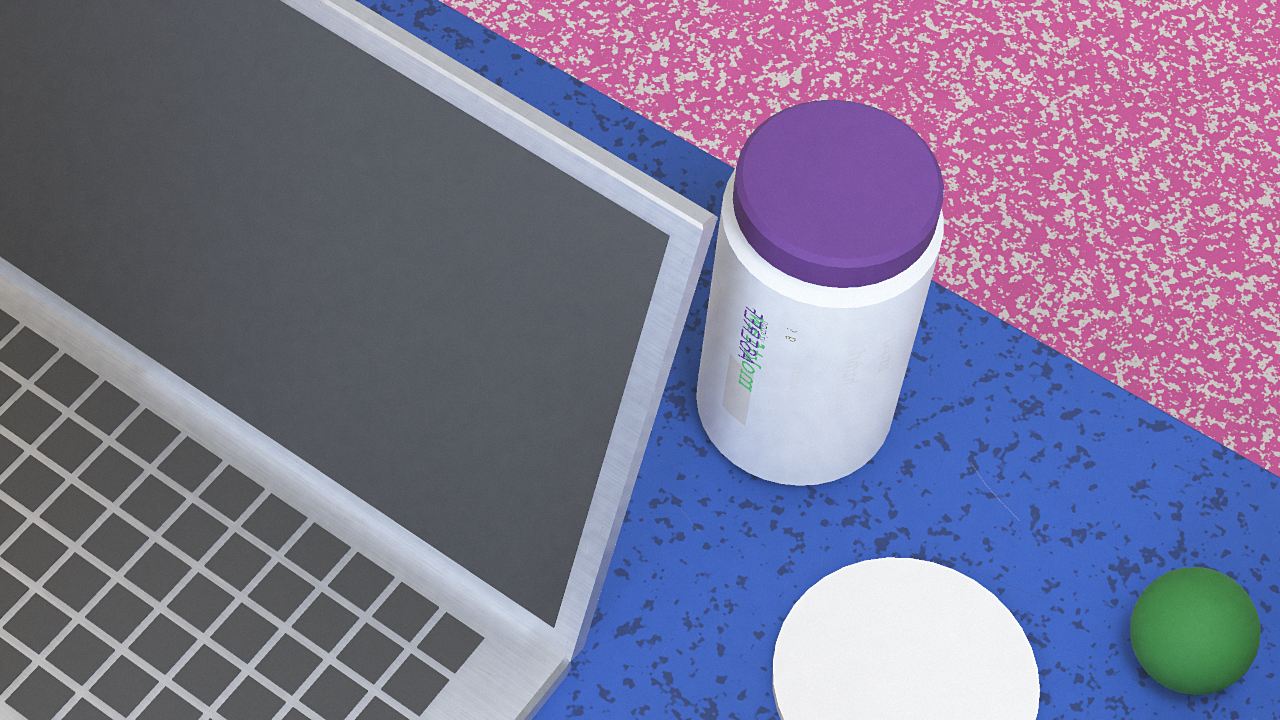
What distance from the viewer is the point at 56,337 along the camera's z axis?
2.742 feet

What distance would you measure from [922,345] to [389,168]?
24.9 centimetres

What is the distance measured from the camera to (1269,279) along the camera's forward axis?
1.919m

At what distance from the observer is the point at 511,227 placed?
0.688m

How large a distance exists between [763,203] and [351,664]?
20.6 cm

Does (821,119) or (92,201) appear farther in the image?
(92,201)

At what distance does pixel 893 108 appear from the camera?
1995mm

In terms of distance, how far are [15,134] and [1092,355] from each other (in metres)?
1.218

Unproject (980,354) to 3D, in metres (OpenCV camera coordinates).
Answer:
(0.126, -0.002, 0.867)

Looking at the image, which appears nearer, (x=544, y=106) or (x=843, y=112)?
(x=843, y=112)

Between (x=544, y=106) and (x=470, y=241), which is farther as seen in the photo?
(x=544, y=106)

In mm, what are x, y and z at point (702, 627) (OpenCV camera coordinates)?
(21, 92, 801)

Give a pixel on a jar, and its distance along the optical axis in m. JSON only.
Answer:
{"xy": [817, 289], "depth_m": 0.729}

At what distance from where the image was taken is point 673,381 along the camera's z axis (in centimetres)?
85.3

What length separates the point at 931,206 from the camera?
728 mm

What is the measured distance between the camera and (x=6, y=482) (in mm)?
802

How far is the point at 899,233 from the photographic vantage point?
72.2cm

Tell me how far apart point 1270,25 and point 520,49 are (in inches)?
51.07
